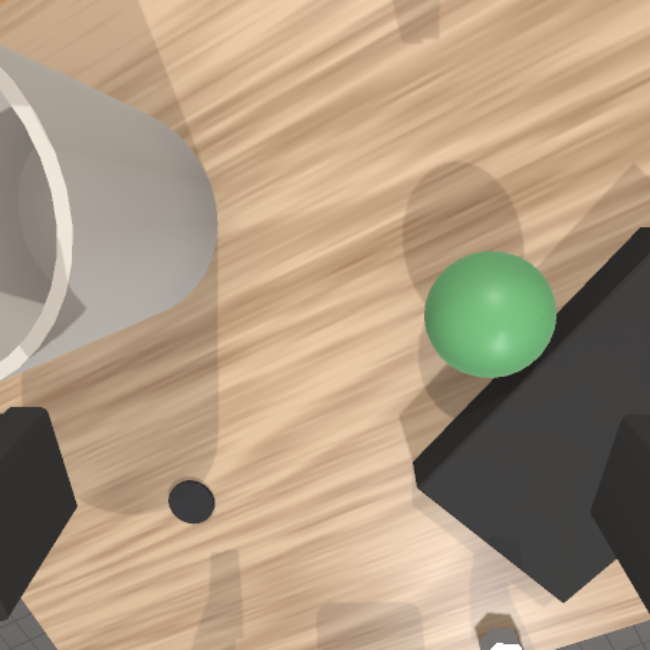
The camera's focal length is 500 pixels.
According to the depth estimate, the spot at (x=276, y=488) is 199mm from the camera.
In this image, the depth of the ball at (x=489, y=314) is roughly 139mm.
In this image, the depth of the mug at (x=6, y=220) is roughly 176mm.
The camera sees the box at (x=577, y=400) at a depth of 159mm.
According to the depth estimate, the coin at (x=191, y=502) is 202mm from the camera.
